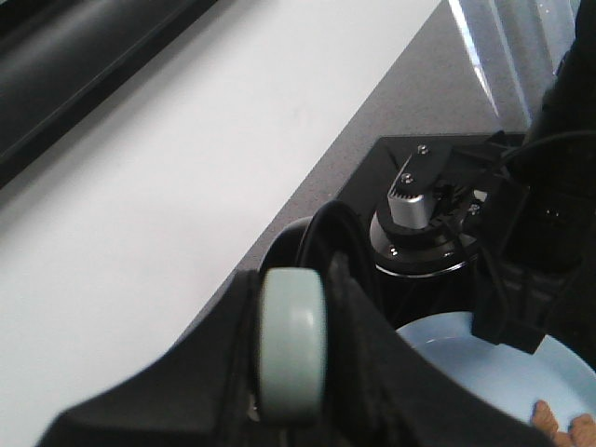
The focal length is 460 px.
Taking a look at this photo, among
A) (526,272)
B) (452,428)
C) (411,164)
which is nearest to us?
(452,428)

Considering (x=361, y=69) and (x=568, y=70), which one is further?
(x=361, y=69)

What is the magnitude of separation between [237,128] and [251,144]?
0.036 metres

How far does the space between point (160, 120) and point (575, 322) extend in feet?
1.630

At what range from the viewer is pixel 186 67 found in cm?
59.9

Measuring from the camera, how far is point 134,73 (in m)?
0.504

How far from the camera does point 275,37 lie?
2.270 feet

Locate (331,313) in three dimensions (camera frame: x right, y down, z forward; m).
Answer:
(0.008, 0.025, 0.104)

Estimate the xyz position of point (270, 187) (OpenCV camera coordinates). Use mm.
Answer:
(-44, -24, 716)

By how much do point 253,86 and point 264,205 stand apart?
0.592ft

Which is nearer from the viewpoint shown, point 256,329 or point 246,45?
point 256,329

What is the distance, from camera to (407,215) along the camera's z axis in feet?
0.937

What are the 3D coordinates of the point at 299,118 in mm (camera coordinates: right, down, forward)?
(1, -137, 742)

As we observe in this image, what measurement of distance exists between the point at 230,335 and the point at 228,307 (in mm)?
14

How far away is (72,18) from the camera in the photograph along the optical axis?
0.471 metres

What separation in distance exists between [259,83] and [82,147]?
0.270 metres

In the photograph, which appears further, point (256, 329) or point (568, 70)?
point (568, 70)

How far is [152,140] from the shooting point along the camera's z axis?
1.894ft

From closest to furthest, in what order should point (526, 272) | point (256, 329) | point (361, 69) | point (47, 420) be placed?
point (256, 329) → point (526, 272) → point (47, 420) → point (361, 69)

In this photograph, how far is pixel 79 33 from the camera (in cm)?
47.5

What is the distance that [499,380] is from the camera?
342 millimetres

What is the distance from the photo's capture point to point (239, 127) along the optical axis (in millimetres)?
665

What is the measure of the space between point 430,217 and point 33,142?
1.211ft
